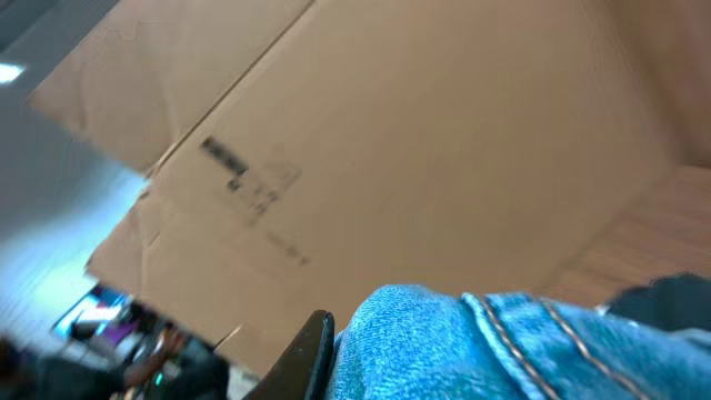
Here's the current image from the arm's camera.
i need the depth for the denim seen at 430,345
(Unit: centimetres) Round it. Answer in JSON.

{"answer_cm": 7}

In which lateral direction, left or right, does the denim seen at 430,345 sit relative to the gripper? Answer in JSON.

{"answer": "right"}

